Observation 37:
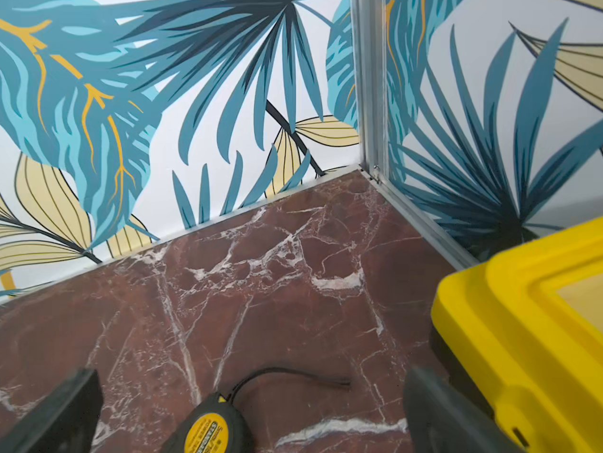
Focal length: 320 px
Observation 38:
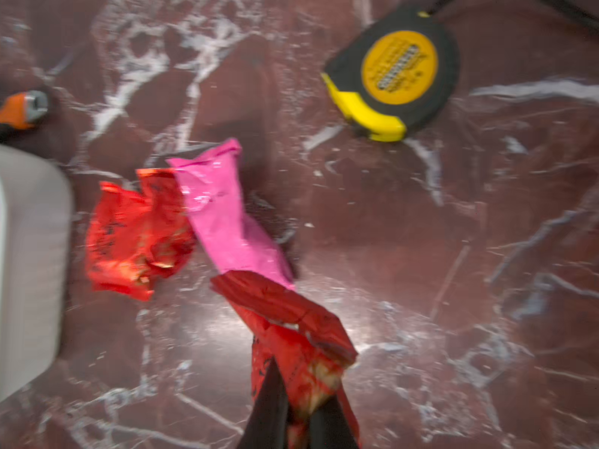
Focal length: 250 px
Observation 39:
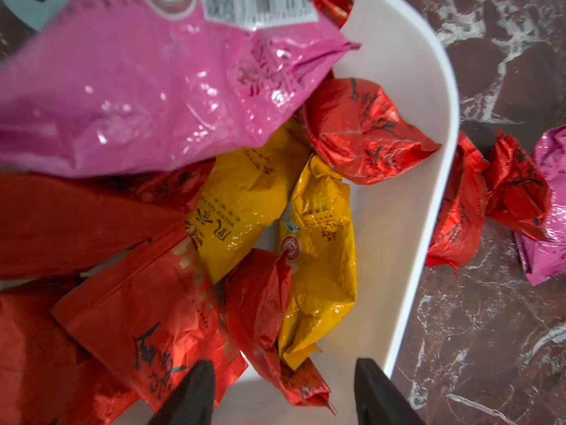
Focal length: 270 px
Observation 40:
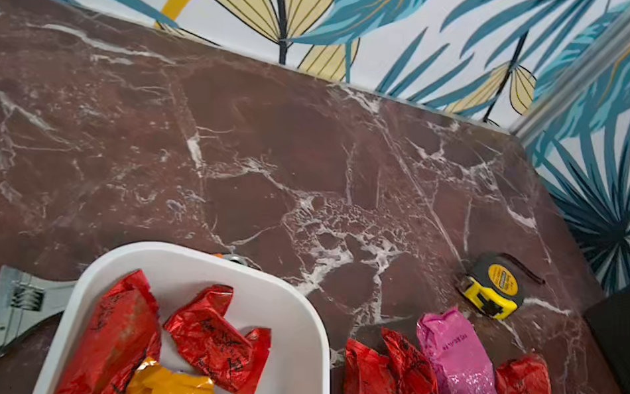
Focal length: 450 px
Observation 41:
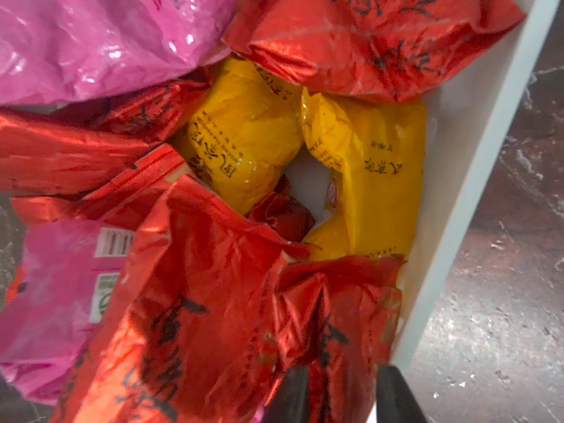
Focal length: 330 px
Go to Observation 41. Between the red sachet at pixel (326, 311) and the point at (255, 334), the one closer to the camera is the red sachet at pixel (326, 311).
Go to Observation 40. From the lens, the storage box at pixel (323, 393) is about 11.0 in away.
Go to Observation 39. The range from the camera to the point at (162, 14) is 2.6 in.
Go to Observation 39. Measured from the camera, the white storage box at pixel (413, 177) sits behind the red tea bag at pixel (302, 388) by 1.2 in.
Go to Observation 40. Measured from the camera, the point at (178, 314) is 11.5 in away.
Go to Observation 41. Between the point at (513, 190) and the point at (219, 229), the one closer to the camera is the point at (219, 229).
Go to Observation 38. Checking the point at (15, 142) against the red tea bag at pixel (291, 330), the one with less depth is the red tea bag at pixel (291, 330).
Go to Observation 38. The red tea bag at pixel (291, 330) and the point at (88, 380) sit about 12.7 in from each other.
